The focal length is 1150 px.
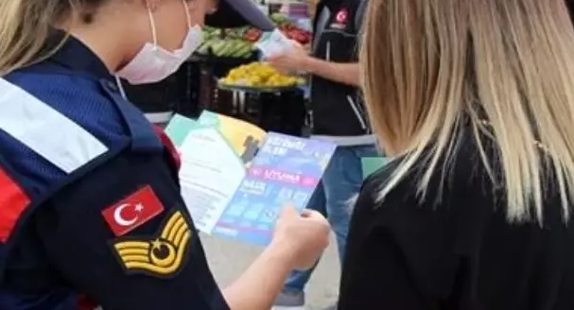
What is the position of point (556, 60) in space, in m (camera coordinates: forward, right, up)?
(1.63, 0.38, 0.13)

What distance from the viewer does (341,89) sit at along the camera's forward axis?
5.02 m

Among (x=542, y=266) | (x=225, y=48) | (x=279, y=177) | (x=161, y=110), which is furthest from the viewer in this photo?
(x=225, y=48)

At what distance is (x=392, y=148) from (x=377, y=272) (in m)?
0.27

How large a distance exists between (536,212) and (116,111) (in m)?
0.61

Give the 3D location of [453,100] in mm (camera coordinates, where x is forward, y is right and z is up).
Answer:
(1611, 233, 76)

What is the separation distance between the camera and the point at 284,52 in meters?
4.77

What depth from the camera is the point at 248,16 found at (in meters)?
1.94

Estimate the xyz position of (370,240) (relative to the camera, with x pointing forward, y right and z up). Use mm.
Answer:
(1542, 111, -115)

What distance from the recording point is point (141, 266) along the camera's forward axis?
1.60m

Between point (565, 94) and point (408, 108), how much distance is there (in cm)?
23

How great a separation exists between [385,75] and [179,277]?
426 mm

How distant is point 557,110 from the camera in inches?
63.3

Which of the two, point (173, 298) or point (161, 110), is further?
point (161, 110)

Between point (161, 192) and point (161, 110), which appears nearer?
point (161, 192)

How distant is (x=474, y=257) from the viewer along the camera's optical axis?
1.52 meters

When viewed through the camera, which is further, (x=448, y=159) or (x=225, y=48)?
(x=225, y=48)

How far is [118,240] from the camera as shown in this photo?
1.58 meters

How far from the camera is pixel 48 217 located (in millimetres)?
1599

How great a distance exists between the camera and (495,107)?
5.19ft

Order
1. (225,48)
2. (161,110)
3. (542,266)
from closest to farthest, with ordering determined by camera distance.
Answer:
(542,266) → (161,110) → (225,48)

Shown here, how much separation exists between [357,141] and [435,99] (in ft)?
11.1

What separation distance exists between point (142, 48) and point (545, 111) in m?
0.63
